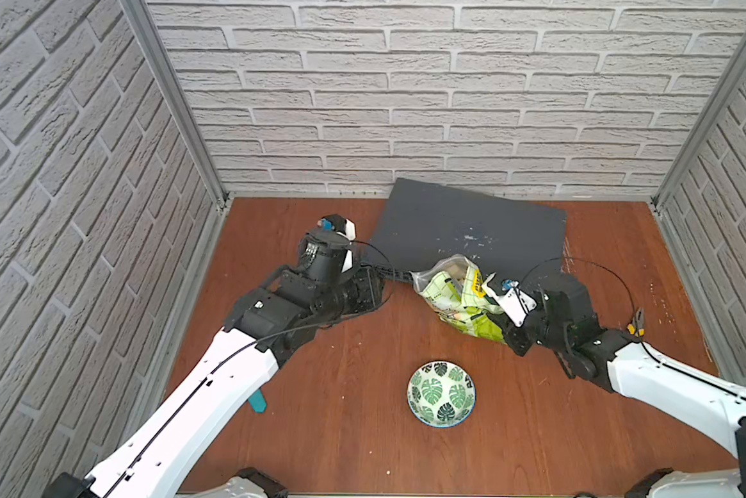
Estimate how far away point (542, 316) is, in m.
0.76
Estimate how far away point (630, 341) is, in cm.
63.3
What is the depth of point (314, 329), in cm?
55.0
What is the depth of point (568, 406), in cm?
88.6
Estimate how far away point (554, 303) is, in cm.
68.5
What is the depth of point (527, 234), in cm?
111.1
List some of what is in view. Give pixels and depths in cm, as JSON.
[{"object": "green leaf pattern bowl", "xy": [442, 394], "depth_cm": 89.0}]
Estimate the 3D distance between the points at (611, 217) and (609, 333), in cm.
61.3
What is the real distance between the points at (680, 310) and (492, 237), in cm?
43.9
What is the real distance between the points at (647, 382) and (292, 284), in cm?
44.8
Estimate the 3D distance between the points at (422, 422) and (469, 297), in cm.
23.7
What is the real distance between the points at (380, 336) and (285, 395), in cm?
21.8
